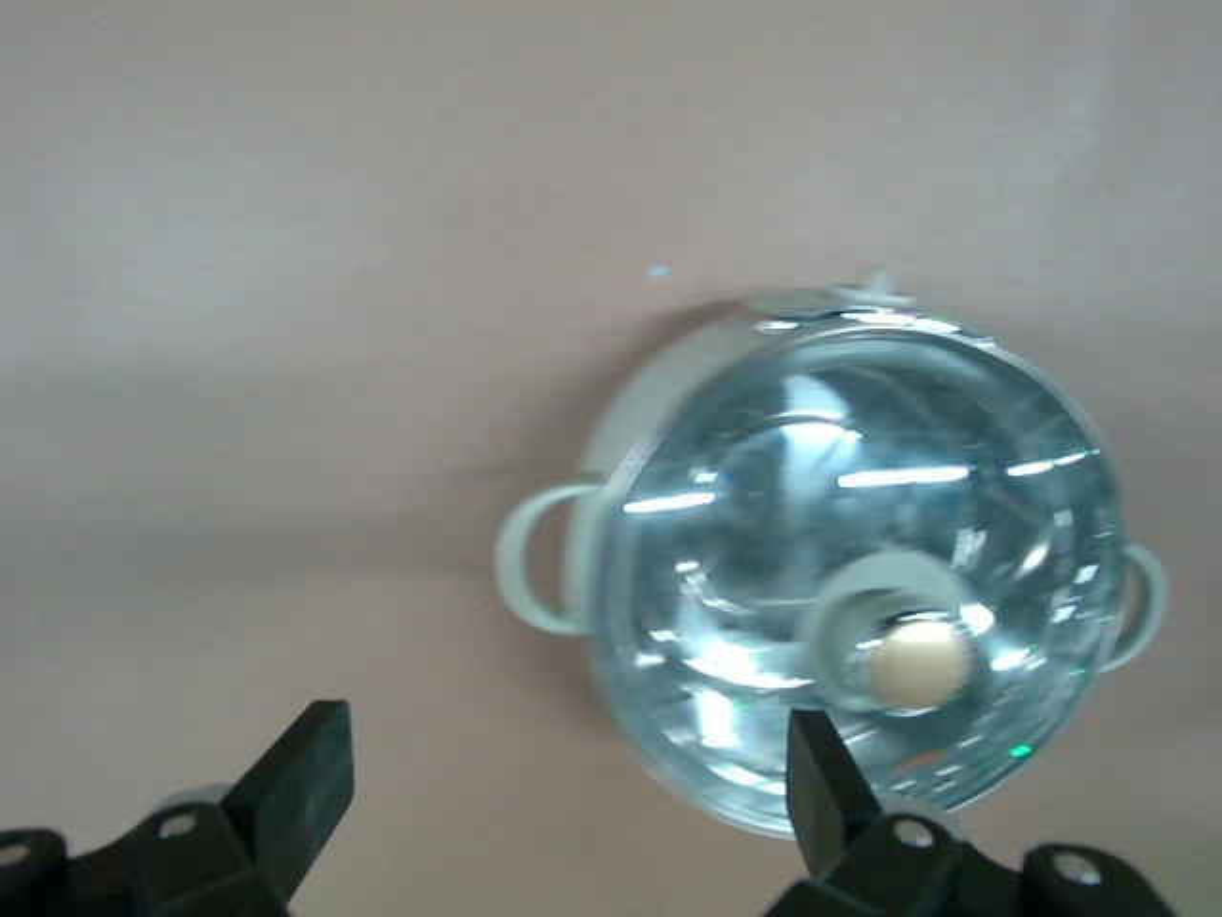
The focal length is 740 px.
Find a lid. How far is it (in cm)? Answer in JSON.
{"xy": [867, 530], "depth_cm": 41.4}
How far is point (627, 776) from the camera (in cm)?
49.2
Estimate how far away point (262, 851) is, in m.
0.114
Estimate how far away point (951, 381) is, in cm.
34.9
